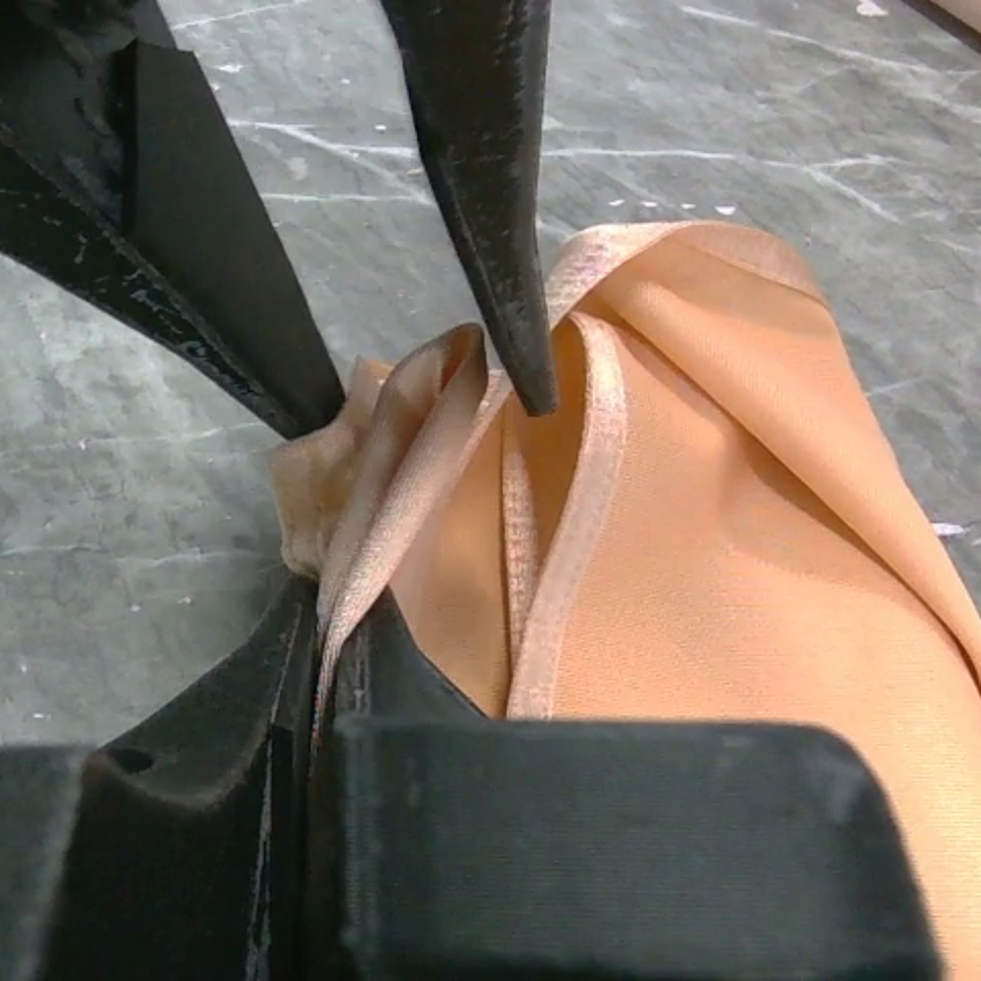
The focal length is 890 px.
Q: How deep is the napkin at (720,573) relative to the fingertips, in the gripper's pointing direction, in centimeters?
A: 0.9 cm
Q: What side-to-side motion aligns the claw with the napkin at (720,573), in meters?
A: 0.067 m to the right
